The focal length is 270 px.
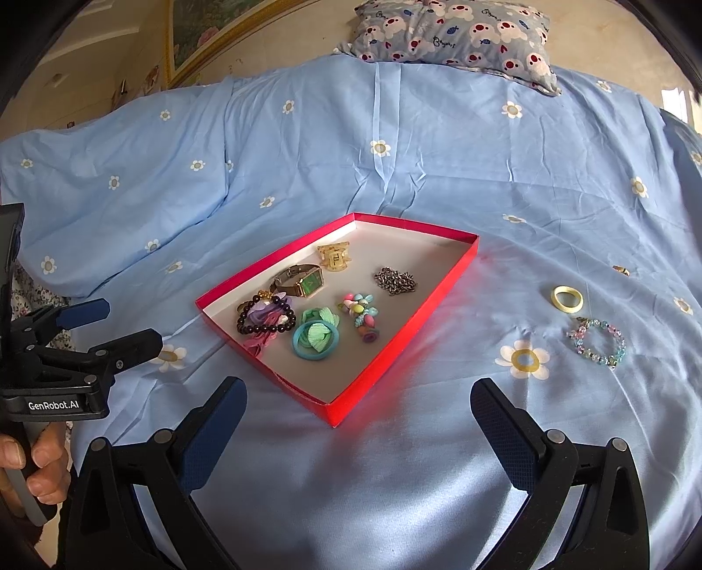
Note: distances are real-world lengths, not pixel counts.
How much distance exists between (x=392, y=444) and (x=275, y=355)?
0.416 feet

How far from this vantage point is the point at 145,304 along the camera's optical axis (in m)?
0.359

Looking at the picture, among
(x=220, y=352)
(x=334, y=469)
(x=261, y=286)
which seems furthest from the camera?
(x=261, y=286)

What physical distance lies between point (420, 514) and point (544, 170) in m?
0.580

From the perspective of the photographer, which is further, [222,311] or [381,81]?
[381,81]

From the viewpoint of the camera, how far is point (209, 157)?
71.5 centimetres

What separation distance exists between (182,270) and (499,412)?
1.729 ft

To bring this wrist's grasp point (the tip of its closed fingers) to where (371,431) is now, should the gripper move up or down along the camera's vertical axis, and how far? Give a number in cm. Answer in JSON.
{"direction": "down", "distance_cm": 4.2}

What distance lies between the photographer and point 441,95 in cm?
46.0

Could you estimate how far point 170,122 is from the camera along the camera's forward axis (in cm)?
62.7

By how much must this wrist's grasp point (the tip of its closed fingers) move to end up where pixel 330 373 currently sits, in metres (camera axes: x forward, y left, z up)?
(0.070, 0.021, -0.019)

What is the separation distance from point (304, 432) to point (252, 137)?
0.850 meters

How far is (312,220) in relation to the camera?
0.528m

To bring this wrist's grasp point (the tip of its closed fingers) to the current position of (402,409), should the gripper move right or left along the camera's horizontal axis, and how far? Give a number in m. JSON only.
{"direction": "right", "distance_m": 0.028}

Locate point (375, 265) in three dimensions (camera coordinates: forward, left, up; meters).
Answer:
(0.330, -0.023, 0.043)

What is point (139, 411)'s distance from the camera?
0.162 meters

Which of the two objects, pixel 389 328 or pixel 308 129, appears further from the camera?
pixel 308 129

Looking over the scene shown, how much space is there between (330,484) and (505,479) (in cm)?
9.3

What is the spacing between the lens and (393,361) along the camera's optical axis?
19.5cm

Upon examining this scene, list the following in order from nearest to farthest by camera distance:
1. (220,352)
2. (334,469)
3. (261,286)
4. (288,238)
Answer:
(334,469) < (220,352) < (261,286) < (288,238)

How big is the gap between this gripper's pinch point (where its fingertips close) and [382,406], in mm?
50

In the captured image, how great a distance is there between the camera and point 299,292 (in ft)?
0.935

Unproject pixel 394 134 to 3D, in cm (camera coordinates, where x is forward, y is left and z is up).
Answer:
(52.1, -8.5, 37.4)

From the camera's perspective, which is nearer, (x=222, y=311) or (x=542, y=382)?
(x=542, y=382)

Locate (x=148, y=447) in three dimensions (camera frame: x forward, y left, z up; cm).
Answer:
(5.3, 6.1, -4.3)

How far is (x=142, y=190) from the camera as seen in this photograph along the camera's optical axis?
0.571 m

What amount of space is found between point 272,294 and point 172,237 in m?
0.581
